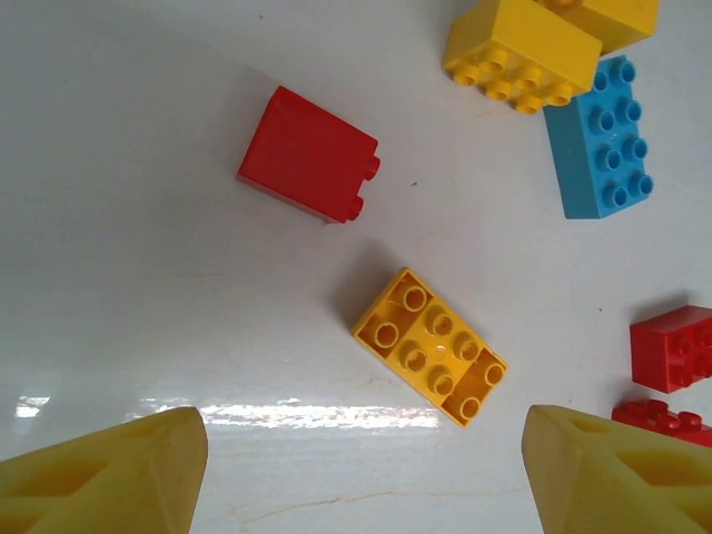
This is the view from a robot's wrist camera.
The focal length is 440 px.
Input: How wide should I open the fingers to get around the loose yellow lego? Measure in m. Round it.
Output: 0.03 metres
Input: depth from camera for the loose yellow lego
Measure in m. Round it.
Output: 0.16 metres
